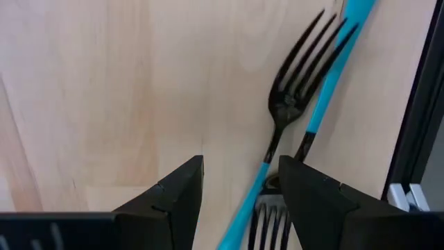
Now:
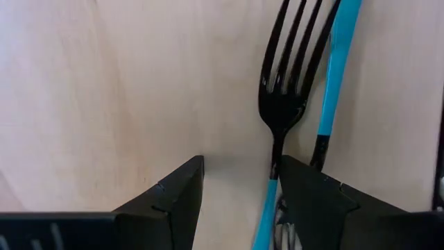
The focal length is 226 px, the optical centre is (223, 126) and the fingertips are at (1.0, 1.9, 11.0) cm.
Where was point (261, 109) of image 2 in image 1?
[269, 103]
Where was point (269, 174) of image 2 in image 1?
[263, 159]
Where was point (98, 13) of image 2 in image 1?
out of view
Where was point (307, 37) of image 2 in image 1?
[320, 55]
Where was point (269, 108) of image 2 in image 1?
[276, 105]
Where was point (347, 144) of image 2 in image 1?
[328, 141]
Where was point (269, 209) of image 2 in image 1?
[256, 190]
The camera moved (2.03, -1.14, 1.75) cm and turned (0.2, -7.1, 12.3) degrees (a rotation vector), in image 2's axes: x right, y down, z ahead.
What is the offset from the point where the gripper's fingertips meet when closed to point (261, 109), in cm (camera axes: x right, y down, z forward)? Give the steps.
Same point in image 1: (269, 103)
Lens distortion: small
With the camera's turn undone = (269, 103) rotated by (-0.2, 7.1, -12.3) degrees = (293, 90)
Disparity in x = 293 - 261 = 32 px
Pixels from centre = 293 - 223 = 70 px
Depth = (focal length · move right - pixels from centre · move ahead) / disparity = (226 · 2.03 - 70 · 1.75) / 32 = (458.78 - 122.5) / 32 = 336.28 / 32 = 10.5 cm
Right of the camera = (x - centre x) · depth / focal length = (261 - 223) · 10.5 / 226 = 1.8 cm
Down from the camera = (y - centre y) · depth / focal length = (109 - 126) · 10.5 / 226 = -0.8 cm
Offset = (right, down, depth) - fingertips = (1.8, -0.8, 10.5) - (1.0, 1.9, 11.0) = (0.8, -2.7, -0.5) cm
Would the fingertips close on that exact spot? no
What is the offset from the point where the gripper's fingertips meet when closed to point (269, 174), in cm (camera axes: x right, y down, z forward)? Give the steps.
Same point in image 1: (263, 159)
Lens distortion: small
With the camera's turn undone = (263, 159) rotated by (-0.2, 7.1, -12.3) degrees = (299, 148)
Disparity in x = 299 - 269 = 30 px
Pixels from centre = 299 - 223 = 76 px
Depth = (focal length · move right - pixels from centre · move ahead) / disparity = (226 · 2.03 - 76 · 1.75) / 30 = (458.78 - 133) / 30 = 325.78 / 30 = 10.9 cm
Right of the camera = (x - centre x) · depth / focal length = (269 - 223) · 10.9 / 226 = 2.2 cm
Down from the camera = (y - centre y) · depth / focal length = (174 - 126) · 10.9 / 226 = 2.3 cm
Offset = (right, down, depth) - fingertips = (2.2, 2.3, 10.9) - (1.0, 1.9, 11.0) = (1.2, 0.4, -0.1) cm
Would the fingertips close on that exact spot? yes
